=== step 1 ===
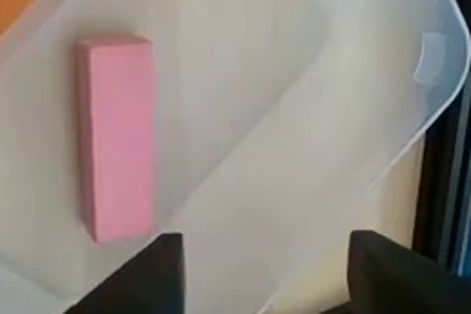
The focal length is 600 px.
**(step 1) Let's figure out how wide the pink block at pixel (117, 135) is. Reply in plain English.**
Roughly 2.8 centimetres.

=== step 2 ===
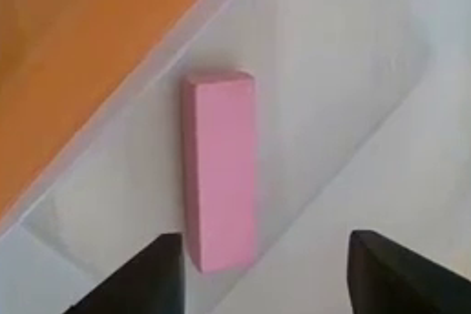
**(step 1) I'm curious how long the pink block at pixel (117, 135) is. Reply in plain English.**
It comes to about 7.7 centimetres.

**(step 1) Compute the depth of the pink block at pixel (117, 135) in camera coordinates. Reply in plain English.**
Approximately 21.6 centimetres.

